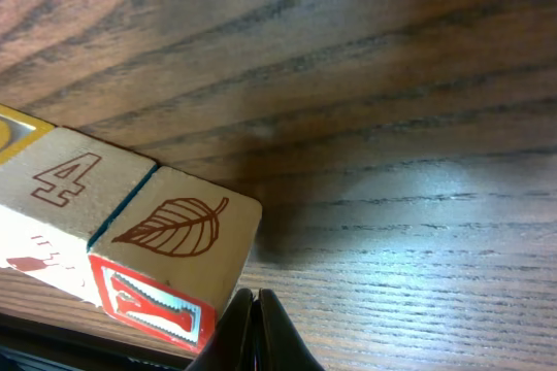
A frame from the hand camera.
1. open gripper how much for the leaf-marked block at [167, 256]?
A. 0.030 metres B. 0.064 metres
A.
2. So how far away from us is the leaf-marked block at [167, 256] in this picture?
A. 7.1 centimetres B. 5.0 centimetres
A.
